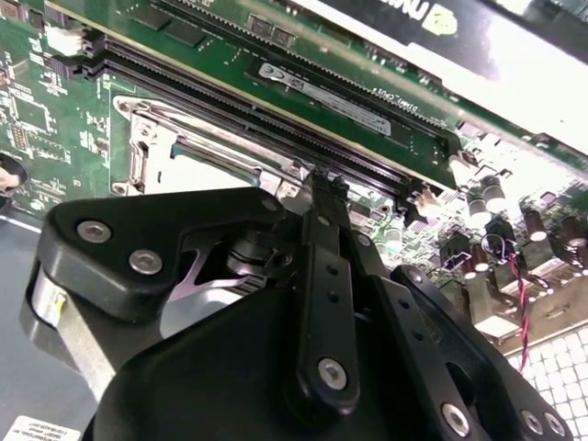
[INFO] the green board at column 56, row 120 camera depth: 17 centimetres.
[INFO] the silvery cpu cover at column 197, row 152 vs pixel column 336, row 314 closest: Pixel column 336, row 314.
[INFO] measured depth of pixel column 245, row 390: 6 centimetres.
